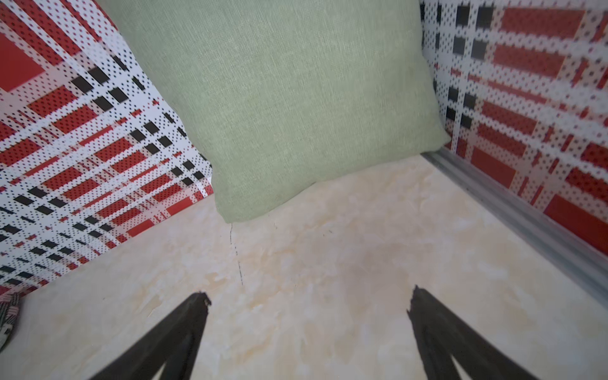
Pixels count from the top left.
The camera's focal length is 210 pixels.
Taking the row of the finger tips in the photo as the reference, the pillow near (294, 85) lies above it.
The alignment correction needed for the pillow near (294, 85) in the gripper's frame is 1.7 cm to the left and 7.6 cm up.
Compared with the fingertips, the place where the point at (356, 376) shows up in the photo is lower.
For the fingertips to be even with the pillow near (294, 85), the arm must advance 23.2 cm.
